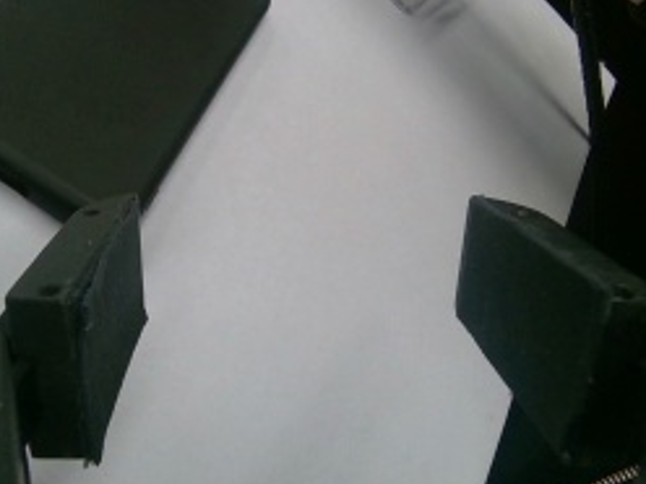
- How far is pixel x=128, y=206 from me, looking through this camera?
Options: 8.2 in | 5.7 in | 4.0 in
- 4.0 in
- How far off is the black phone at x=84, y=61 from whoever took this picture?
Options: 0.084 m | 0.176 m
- 0.176 m
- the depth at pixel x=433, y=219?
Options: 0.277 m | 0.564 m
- 0.277 m
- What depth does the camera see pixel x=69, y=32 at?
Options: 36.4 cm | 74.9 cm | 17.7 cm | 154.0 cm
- 17.7 cm
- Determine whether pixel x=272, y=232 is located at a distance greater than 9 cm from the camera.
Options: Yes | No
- Yes
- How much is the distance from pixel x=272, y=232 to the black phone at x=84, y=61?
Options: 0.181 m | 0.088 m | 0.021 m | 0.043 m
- 0.088 m
